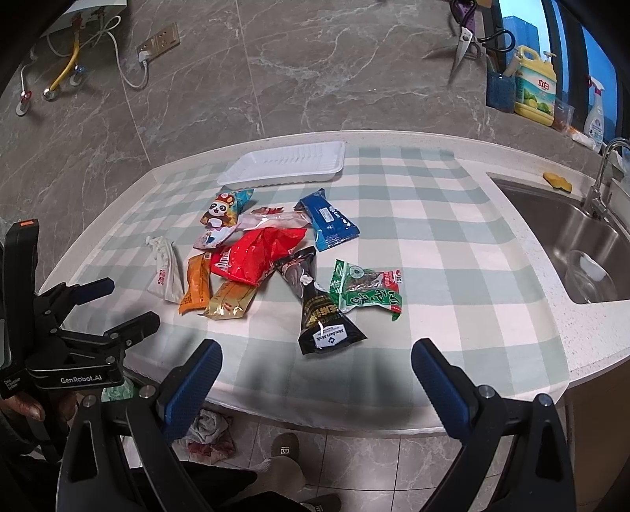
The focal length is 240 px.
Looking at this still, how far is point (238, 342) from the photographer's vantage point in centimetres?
23.3

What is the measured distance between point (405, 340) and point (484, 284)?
13.1 cm

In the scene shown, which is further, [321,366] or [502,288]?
[502,288]

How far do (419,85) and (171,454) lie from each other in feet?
2.299

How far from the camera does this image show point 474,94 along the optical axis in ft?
1.285

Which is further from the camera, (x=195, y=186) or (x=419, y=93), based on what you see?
(x=195, y=186)

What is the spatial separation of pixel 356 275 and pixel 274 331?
0.352 feet

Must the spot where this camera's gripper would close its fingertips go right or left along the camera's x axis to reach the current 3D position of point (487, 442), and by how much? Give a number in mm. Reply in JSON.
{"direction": "right", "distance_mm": 47}

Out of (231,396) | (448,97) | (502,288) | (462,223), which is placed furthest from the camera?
(448,97)

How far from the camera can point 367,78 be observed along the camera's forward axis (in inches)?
17.12

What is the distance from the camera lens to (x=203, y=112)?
535 mm

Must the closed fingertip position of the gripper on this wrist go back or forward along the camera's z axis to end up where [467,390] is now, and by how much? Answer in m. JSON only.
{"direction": "back", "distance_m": 0.065}

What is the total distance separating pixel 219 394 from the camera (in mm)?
196

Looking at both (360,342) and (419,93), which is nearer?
(360,342)

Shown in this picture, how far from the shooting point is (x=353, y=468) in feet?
2.272

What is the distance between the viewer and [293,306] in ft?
0.844

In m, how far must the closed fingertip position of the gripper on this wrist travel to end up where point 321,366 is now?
0.091

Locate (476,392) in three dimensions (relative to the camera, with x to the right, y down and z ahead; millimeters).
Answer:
(56, 42, 62)

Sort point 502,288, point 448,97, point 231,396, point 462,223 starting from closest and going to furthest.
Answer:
point 231,396, point 502,288, point 462,223, point 448,97

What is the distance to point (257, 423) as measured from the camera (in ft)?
2.870

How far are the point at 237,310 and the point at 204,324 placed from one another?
0.055m

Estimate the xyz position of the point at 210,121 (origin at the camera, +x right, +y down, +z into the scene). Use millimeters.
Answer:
(-307, -441, 558)

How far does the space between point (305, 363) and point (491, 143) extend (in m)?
0.726

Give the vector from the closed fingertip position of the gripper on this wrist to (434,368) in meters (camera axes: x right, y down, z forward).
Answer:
(0.047, 0.003, -0.046)

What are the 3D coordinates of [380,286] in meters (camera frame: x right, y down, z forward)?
(0.069, 0.016, 0.249)

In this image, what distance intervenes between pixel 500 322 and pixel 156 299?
0.442 m

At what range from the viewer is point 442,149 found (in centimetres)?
51.9
